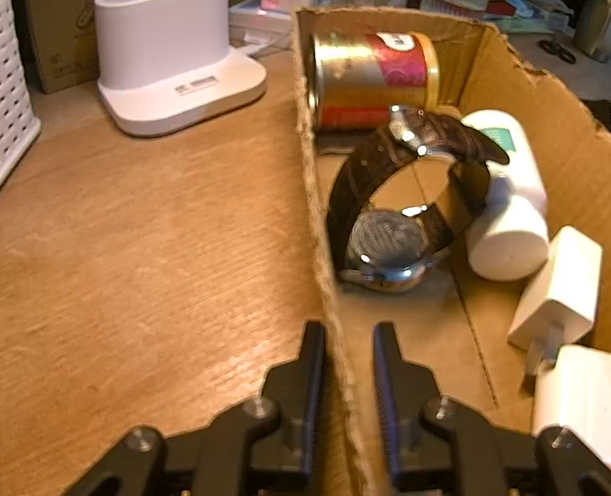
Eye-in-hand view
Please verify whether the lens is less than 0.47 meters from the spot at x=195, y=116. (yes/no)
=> Yes
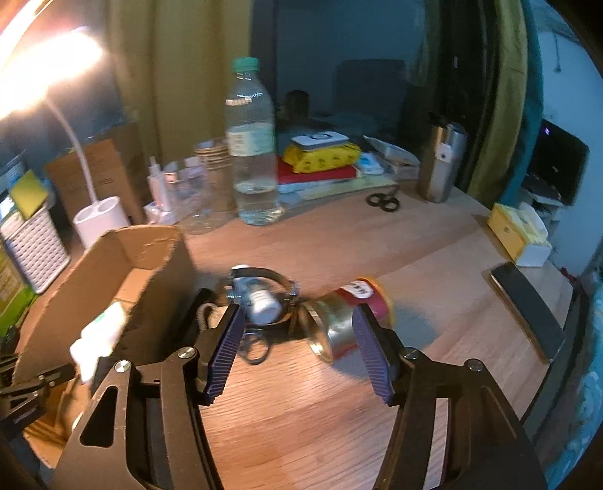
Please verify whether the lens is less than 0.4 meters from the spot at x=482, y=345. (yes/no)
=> Yes
